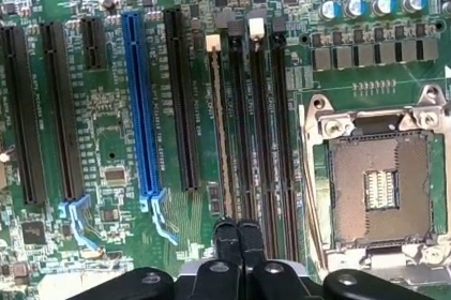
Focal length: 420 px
(1) How far into the scene is the ram seen at [218, 133], counting from the camera in metres? Format: JSON
Solution: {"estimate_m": 0.212}
(2) What is the distance between the ram seen at [218, 133] and the empty processor socket seen at [380, 186], measured point to point in metres? Format: JSON
Solution: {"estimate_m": 0.087}
(3) Is the width of the empty processor socket seen at [380, 186] above 0.1 metres? Format: JSON
Solution: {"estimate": false}
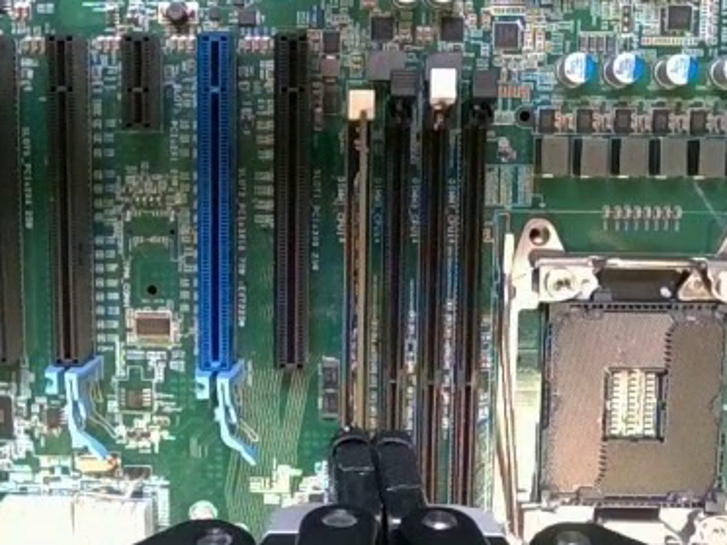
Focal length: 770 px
(4) How far into the scene is the empty processor socket seen at [638, 393], counting from the camera in metres? Format: JSON
Solution: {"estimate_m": 0.213}
(5) What is the distance between the ram seen at [362, 268] and the empty processor socket seen at [638, 393], measured point to point in metres? Format: JSON
Solution: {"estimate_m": 0.085}
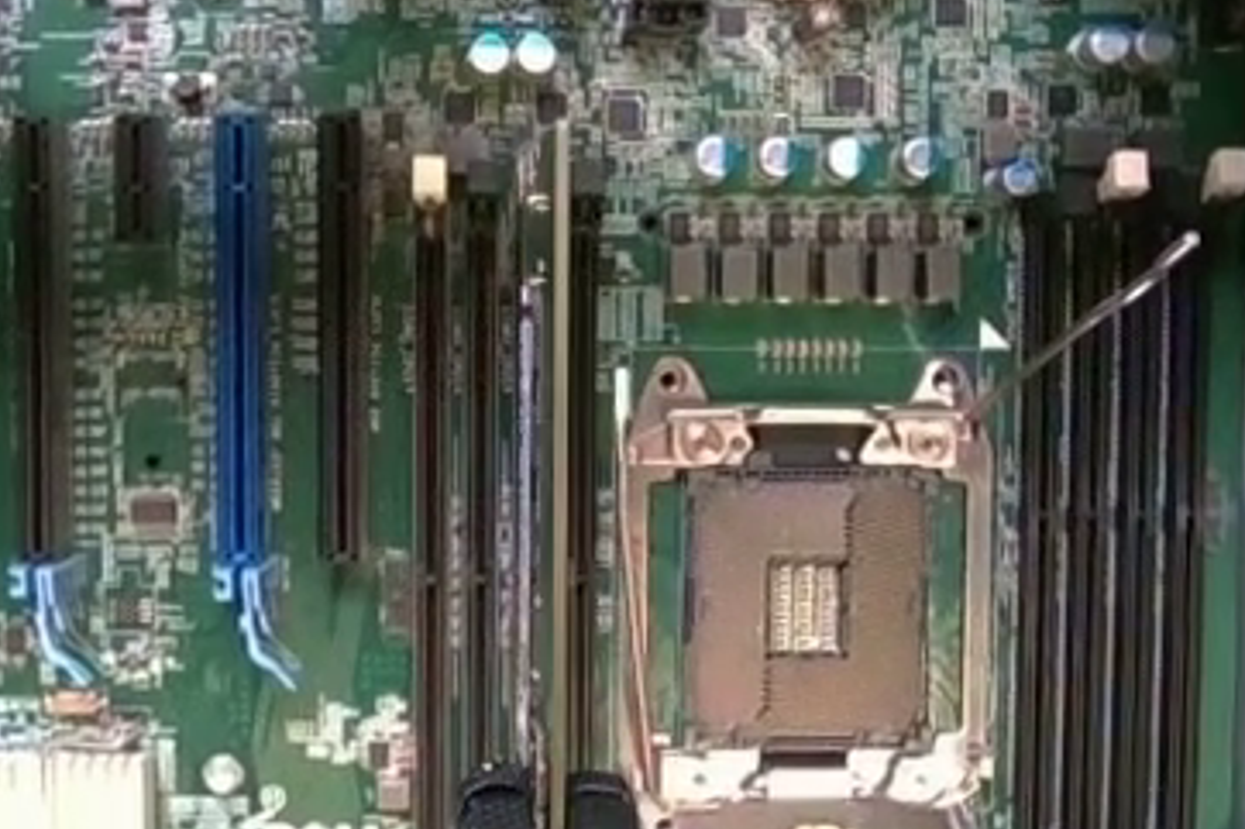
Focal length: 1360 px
(6) How far into the scene is the open CPU socket seen at [806, 603], counting from the camera in metres? Format: JSON
Solution: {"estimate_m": 0.278}
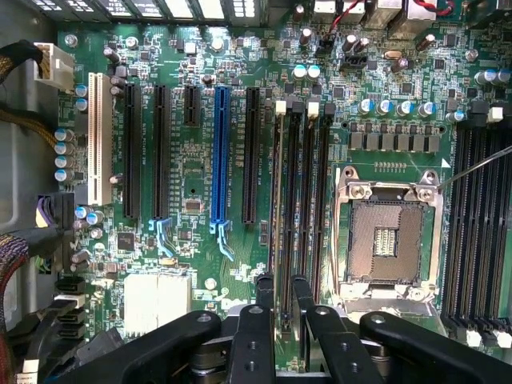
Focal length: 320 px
(7) How far into the scene is the empty processor socket seen at [388, 241], counting from the camera in metres? Format: JSON
Solution: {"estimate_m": 0.218}
